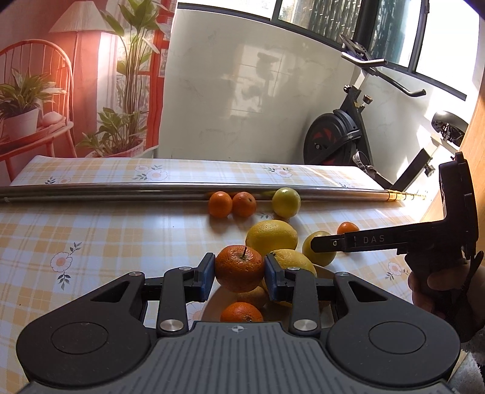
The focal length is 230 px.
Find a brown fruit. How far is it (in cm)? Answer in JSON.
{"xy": [239, 265], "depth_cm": 13.4}
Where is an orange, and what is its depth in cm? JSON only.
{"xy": [238, 312], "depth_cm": 18.0}
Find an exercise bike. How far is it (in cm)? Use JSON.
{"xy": [336, 140], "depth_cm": 121.5}
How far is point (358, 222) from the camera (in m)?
0.395
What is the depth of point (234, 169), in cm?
47.1
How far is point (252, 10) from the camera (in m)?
1.070
